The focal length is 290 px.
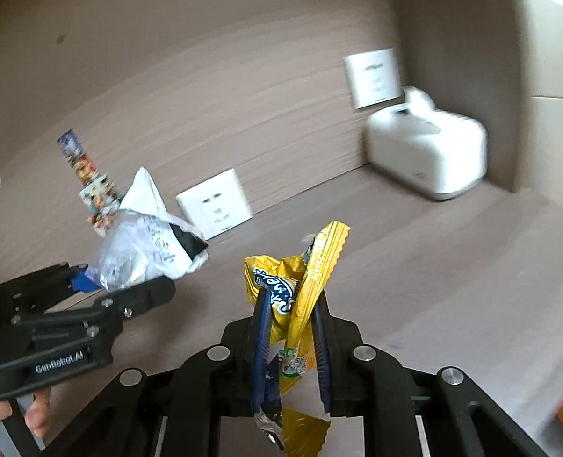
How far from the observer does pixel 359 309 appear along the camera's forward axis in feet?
0.834

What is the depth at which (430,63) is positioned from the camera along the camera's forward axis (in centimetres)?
33.2

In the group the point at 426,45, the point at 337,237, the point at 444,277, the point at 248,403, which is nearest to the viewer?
the point at 248,403

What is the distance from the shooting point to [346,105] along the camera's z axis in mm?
398

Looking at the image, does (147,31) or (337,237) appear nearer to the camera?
(337,237)

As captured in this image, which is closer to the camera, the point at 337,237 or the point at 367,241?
the point at 337,237

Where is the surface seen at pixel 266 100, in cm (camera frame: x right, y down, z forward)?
(-2.1, -17.1, 36.0)

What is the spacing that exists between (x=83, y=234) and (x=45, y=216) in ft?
0.227

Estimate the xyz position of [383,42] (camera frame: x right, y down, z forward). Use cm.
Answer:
(15.5, -29.0, 35.8)

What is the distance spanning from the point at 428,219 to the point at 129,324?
39.9 centimetres

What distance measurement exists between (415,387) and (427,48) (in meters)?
0.436

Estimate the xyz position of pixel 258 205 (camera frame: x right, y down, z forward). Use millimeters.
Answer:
(-35, -35, 431)

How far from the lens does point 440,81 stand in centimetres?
33.3

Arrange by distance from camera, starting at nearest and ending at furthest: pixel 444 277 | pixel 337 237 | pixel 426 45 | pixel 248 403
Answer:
pixel 248 403
pixel 337 237
pixel 444 277
pixel 426 45

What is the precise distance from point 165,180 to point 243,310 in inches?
8.10

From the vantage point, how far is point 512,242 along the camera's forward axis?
0.244 metres

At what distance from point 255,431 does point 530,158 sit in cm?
43.8

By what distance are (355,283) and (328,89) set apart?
0.897 feet

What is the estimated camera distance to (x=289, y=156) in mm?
411

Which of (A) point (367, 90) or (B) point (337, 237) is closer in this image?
(B) point (337, 237)

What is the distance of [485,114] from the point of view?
288mm

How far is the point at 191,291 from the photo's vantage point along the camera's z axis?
13.43 inches

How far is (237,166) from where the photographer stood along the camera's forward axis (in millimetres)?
393
